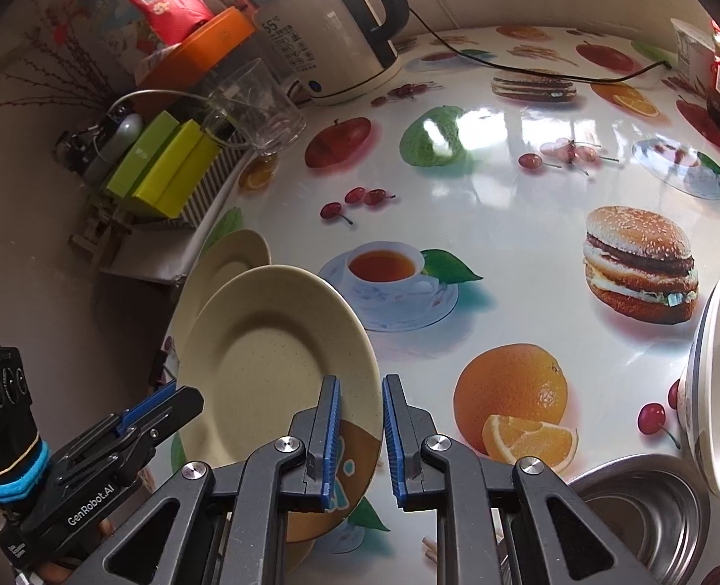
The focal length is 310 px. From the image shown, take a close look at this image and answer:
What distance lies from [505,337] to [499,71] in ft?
0.997

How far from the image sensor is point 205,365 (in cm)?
16.7

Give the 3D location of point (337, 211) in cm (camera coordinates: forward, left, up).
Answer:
(26.0, 1.9, 7.1)

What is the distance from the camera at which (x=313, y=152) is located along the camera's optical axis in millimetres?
319

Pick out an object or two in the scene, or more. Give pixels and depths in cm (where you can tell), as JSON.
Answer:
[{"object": "beige plate", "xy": [268, 366], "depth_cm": 14.8}, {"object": "steel bowl", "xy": [655, 514]}]

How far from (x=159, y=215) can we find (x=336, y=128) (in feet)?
1.017

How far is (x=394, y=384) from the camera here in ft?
0.360

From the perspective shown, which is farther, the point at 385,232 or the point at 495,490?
the point at 385,232

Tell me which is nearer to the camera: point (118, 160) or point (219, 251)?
point (219, 251)

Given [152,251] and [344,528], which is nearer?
[344,528]

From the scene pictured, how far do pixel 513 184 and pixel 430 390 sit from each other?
15.6 cm

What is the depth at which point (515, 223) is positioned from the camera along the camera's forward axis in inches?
7.16

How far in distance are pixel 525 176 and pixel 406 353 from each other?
6.16 inches

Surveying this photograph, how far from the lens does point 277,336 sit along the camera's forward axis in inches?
5.87

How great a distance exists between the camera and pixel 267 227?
0.300m

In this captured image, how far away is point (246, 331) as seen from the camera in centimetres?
16.0

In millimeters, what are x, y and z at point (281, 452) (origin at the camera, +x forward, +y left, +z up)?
(72, 21, -43)

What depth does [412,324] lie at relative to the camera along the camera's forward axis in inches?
7.42
